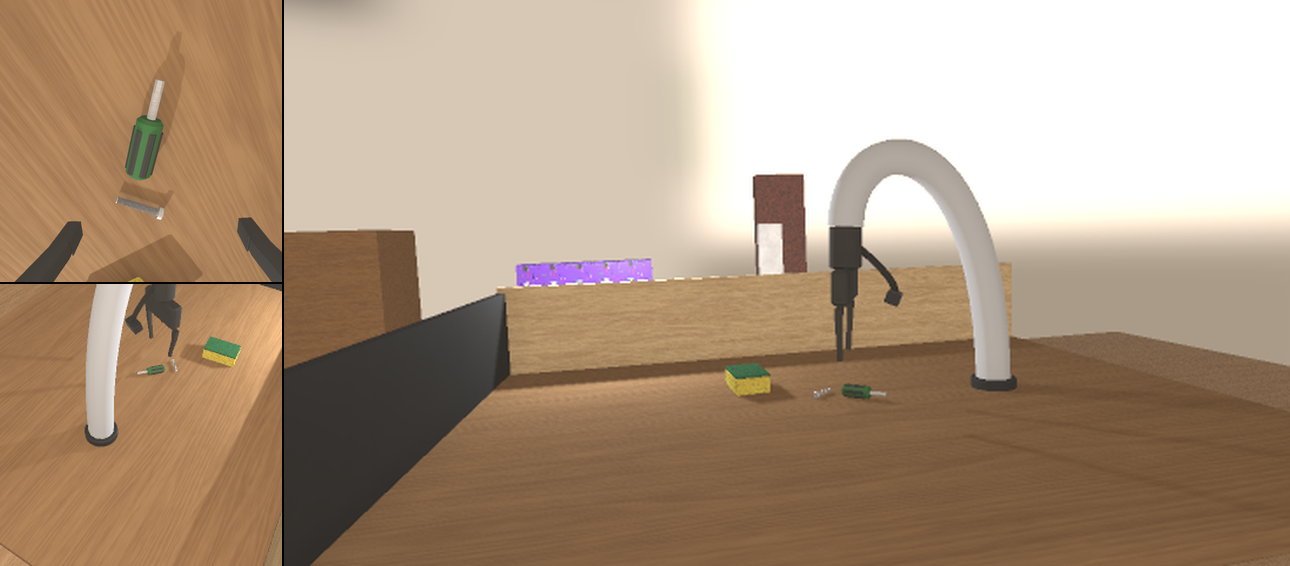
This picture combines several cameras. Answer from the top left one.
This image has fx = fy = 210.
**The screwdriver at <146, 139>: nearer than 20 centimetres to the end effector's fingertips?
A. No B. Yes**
B

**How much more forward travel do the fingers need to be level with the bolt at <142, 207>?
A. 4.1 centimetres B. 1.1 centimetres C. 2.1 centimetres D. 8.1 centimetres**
D

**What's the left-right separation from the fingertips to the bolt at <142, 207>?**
left by 1.7 centimetres

